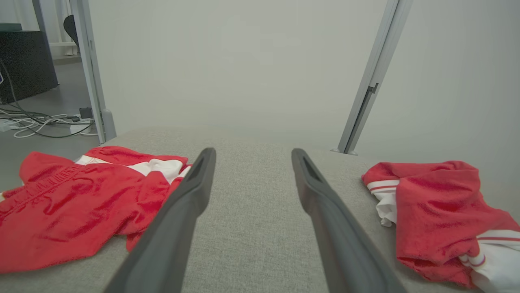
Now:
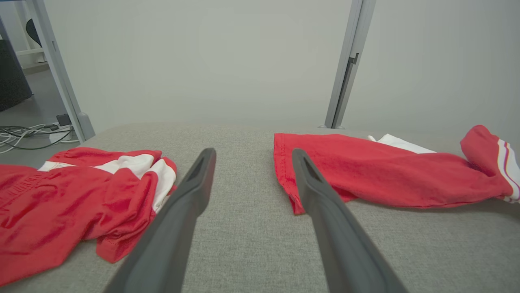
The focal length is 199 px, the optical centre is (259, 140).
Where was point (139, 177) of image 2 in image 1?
[170, 181]
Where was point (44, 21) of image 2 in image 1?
[85, 20]
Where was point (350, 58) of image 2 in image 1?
[369, 87]
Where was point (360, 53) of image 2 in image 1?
[380, 83]
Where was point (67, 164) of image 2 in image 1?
[102, 160]
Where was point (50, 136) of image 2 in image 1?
[71, 126]
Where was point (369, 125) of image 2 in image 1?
[381, 154]
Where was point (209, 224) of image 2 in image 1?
[231, 234]
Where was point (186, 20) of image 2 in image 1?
[218, 37]
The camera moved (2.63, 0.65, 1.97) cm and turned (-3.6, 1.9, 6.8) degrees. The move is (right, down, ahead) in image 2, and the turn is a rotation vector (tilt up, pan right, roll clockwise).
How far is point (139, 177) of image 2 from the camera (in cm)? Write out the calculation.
Same point in image 1: (170, 181)
Lens distortion: small
Corrected for the turn = (170, 181) rotated by (3.6, -1.9, -6.8) degrees = (168, 179)
Parallax in x = 168 - 139 = 29 px
Pixels from centre = 168 - 259 = -91 px
Depth = (focal length · move right - pixels from centre · move ahead) / parallax = (199 · 2.63 - (-91) · 1.97) / 29 = (523.37 - (-179.27)) / 29 = 702.64 / 29 = 24.2 cm
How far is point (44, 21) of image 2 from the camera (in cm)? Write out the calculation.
Same point in image 1: (85, 20)
Lens distortion: too large to triangulate
Depth ≈ 60.8 cm
